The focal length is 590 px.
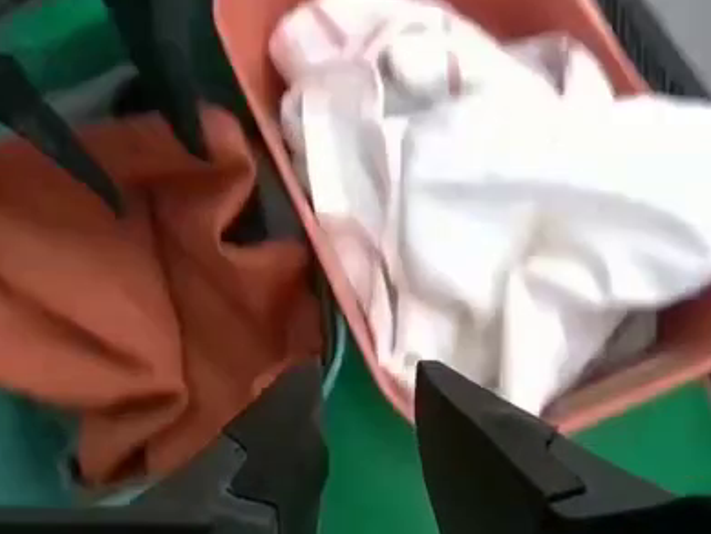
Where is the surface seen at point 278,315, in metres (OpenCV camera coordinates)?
(-0.037, 0.023, 0.280)

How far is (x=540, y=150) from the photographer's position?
233mm

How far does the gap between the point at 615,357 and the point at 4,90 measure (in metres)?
0.246

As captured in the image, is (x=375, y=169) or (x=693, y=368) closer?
(x=693, y=368)

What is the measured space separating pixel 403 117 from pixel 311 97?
5.0 cm

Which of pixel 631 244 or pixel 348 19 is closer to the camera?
pixel 631 244

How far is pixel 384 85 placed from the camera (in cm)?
29.2

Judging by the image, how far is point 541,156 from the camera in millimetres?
230

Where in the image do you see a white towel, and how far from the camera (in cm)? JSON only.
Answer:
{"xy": [523, 187], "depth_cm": 22.3}

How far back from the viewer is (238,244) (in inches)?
10.96

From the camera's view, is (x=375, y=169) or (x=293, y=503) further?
(x=375, y=169)

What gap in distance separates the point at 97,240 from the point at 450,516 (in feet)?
0.736

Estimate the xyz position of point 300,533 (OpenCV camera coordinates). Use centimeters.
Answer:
(-0.7, 3.5, 7.7)

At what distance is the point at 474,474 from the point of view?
0.252ft

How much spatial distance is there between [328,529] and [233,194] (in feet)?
0.645

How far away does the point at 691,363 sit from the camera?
224mm

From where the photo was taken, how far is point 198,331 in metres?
0.288

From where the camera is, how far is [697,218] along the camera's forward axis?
0.220 m
